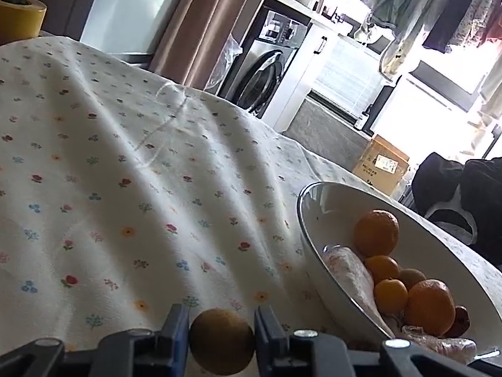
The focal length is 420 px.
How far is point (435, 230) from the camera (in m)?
0.509
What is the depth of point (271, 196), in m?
0.335
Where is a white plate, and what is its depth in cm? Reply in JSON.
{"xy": [330, 208], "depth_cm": 32.5}
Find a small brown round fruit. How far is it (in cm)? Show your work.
Pixel: (221, 338)
Opposite edges: (221, 309), (221, 375)
Span in the image = 375 − 309 = 66 px
Actual span ≈ 2.2 cm
Distance = focal length × actual span ÷ span in the image = 420 × 2.2 ÷ 66 = 14.0 cm
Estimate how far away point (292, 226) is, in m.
0.316
